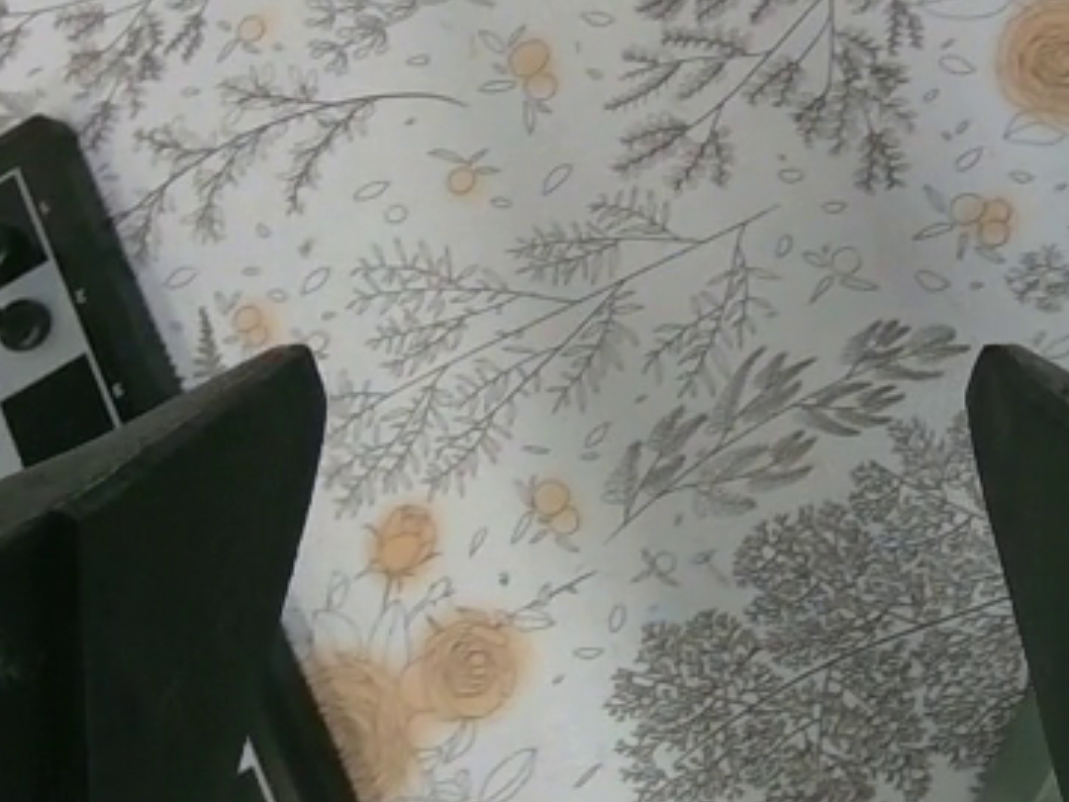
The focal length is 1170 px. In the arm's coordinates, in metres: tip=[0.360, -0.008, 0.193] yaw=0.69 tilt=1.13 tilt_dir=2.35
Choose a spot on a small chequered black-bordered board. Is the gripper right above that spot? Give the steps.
Small chequered black-bordered board: pixel (7, 411)
Spot straight below the gripper: (772, 459)
Error right in the image ≈ -0.223 m
Error up in the image ≈ 0.017 m
Image right, in the arm's axes = (cos(yaw), sin(yaw)) = (cos(0.69), sin(0.69)) = (0.771, 0.637)
Image up, in the arm's axes = (-sin(yaw), cos(yaw)) = (-0.637, 0.771)
Move = error right × image right + error up × image up = -0.223 × (0.771, 0.637) + 0.017 × (-0.637, 0.771) = (-0.183, -0.129) m
New position = tip + move = (0.360, -0.008) + (-0.183, -0.129) = (0.177, -0.137) m
Distance to move = √((-0.183)² + (-0.129)²) = 0.224 m
Lined up (within 0.02 m)? 0.224 ≥ 0.02, so no
